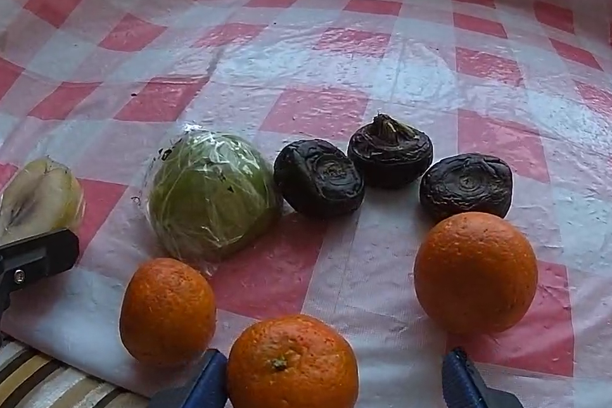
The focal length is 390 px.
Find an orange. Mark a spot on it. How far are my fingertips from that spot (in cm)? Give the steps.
Where the fingertips would meet: at (342, 365), depth ≈ 12.9 cm
Orange: at (292, 370), depth ≈ 10.4 cm
Forward = object depth − fingertip depth = 10.4 − 12.9 = -2.5 cm
Right of the fingertips ≈ -1.4 cm
Down from the fingertips ≈ -0.5 cm
Total distance = √(forward² + right² + down²) = √((-2.5)² + (-1.4)² + (-0.5)²) = 2.9 cm
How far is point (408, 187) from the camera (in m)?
0.19
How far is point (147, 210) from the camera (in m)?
0.16
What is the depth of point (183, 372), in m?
0.13
